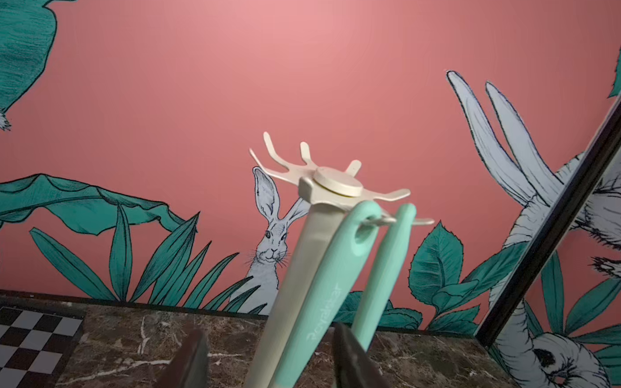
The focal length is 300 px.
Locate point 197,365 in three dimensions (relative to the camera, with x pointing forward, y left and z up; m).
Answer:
(0.080, 0.031, -0.043)

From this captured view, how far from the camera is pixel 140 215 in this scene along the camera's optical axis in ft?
1.619

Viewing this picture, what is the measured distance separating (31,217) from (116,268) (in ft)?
0.521

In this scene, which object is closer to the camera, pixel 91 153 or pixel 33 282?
pixel 91 153

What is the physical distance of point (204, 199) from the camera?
526 mm

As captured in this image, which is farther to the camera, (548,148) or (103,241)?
(548,148)

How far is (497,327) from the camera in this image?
0.912 meters

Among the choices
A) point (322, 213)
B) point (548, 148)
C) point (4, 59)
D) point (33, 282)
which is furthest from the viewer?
point (548, 148)

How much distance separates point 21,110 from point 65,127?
6.0 cm

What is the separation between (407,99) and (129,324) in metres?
0.634

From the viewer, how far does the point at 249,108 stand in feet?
1.617

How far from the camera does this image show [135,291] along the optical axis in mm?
545

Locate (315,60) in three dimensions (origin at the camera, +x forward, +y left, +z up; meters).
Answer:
(0.503, -0.005, 0.214)

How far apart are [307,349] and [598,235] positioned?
0.883 metres

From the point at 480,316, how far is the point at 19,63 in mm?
1137

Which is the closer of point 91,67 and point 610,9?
point 91,67

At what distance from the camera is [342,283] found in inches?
5.61

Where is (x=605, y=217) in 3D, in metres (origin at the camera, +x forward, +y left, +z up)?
(0.769, -0.641, -0.044)

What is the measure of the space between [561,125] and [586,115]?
0.058 m

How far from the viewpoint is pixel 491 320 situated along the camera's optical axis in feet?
3.027

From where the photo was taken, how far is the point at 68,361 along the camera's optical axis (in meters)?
0.396

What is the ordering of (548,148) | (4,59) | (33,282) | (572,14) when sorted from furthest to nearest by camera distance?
(548,148) > (572,14) > (33,282) > (4,59)

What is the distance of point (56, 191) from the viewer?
43.0 centimetres
